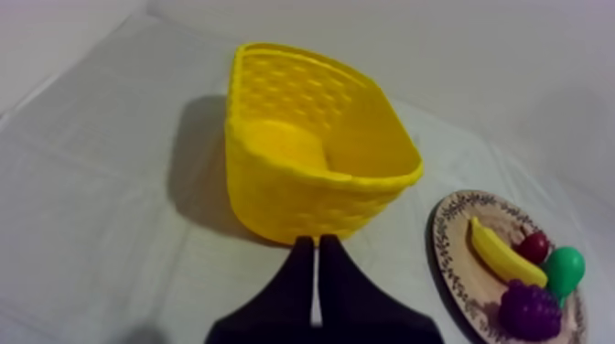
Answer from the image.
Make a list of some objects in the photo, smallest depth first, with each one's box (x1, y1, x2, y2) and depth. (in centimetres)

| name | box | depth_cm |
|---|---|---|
| purple toy grapes | [499, 280, 562, 341] | 31.6 |
| patterned plate | [432, 191, 587, 344] | 38.8 |
| green toy fruit | [542, 247, 585, 307] | 41.5 |
| yellow toy banana | [471, 217, 547, 287] | 41.9 |
| red toy fruit | [516, 231, 549, 264] | 44.0 |
| yellow plastic basket | [225, 43, 423, 244] | 49.2 |

